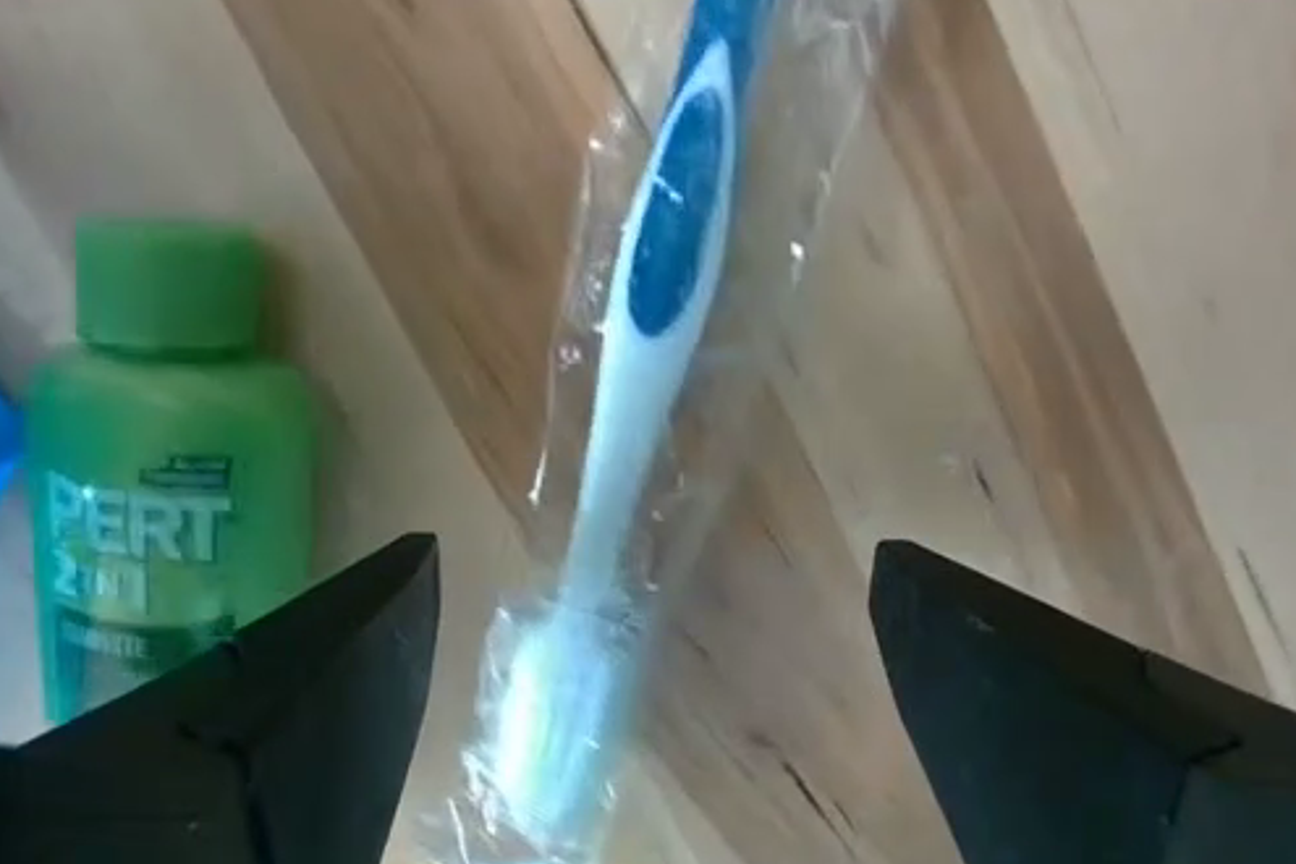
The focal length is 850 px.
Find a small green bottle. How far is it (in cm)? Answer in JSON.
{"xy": [168, 414], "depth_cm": 10.7}
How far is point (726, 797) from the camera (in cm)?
13.3
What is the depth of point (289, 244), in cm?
12.2
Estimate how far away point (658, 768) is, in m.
0.133
